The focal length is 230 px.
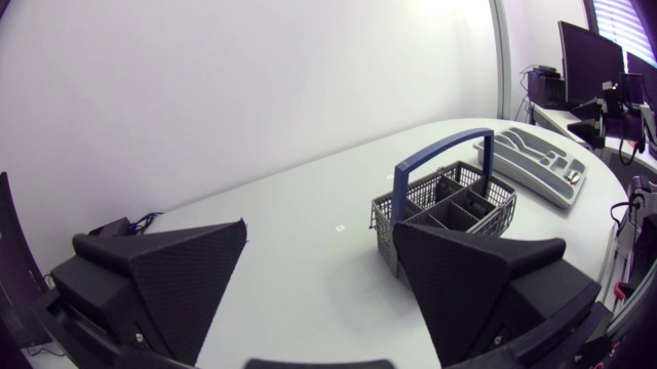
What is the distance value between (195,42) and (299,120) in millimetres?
440

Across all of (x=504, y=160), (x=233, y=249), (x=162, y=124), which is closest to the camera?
(x=233, y=249)

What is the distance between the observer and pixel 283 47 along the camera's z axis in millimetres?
674

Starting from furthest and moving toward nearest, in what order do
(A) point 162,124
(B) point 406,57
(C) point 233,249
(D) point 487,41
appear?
1. (D) point 487,41
2. (B) point 406,57
3. (A) point 162,124
4. (C) point 233,249

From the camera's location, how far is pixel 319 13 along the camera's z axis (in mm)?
665

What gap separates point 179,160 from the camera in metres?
0.680

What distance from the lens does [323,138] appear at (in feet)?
2.760

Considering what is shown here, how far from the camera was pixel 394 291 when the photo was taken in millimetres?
325

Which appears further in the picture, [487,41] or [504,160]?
[487,41]

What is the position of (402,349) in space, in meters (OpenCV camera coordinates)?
(0.115, 0.250, 0.232)

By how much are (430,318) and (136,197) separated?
3.025 feet

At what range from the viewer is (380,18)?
736mm

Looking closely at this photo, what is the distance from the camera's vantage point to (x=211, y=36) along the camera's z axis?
22.83 inches

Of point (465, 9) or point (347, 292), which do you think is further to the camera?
point (465, 9)

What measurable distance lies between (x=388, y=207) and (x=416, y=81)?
2.426ft

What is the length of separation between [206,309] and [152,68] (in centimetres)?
76.6

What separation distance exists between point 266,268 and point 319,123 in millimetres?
537

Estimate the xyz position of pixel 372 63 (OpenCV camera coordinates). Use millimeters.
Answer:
(199, -390, 793)

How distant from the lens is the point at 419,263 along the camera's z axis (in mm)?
79

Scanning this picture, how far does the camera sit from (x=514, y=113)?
1.099 metres

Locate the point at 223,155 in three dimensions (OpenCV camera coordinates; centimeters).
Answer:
(-31.9, -4.0, 73.2)

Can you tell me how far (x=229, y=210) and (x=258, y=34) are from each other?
1.813ft

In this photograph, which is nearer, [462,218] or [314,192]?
[462,218]
